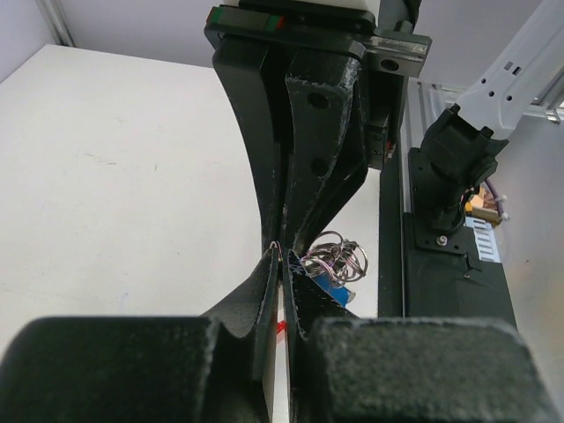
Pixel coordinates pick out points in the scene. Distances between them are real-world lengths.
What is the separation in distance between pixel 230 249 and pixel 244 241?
2.2 cm

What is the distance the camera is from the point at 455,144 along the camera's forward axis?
41.4 centimetres

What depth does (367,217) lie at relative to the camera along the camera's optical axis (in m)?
0.499

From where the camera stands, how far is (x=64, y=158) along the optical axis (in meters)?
0.534

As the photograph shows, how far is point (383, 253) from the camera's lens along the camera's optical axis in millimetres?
469

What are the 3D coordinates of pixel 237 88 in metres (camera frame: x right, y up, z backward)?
(-0.018, 0.050, -0.134)

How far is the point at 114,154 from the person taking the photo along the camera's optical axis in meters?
0.545

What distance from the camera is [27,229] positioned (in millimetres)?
455

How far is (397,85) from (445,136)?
31.9 cm

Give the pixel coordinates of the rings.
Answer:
(335, 256)

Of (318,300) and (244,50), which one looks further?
(244,50)

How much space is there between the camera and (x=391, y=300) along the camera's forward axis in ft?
1.405

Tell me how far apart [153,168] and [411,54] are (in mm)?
484

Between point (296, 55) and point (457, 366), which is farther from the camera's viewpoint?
point (296, 55)

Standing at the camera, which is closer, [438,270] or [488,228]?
[438,270]

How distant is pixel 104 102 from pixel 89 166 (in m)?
0.160

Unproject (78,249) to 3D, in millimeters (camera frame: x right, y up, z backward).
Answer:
(-264, -42, -441)

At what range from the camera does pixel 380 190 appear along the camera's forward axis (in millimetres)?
534
